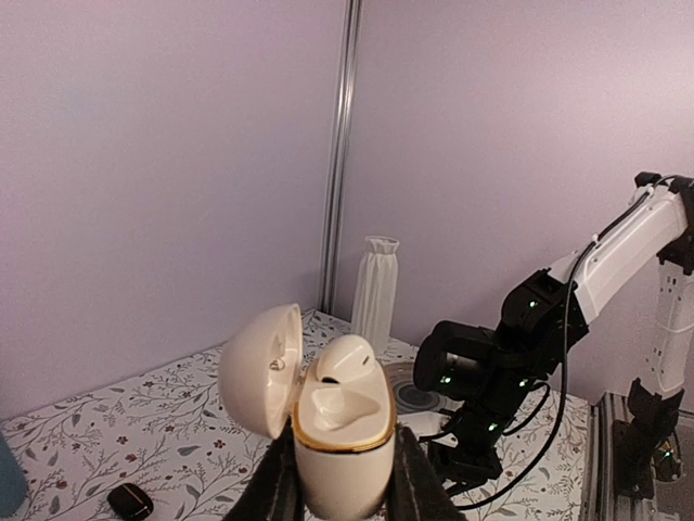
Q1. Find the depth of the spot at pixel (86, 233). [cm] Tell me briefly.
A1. The distance from the camera to the spot at pixel (86, 233) is 45.7 centimeters.

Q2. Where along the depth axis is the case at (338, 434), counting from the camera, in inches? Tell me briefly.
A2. From the viewpoint of this photo, the case at (338, 434) is 2.7 inches away.

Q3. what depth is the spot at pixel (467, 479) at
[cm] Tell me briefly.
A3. Measured from the camera, the spot at pixel (467, 479) is 32.1 centimeters away.

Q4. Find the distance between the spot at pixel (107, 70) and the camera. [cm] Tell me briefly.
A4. The range from the camera to the spot at pixel (107, 70) is 41.7 centimeters.

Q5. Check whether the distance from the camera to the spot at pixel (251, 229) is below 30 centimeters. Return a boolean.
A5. false

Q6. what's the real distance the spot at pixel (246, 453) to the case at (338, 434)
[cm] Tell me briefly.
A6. The spot at pixel (246, 453) and the case at (338, 434) are 45.9 centimeters apart.

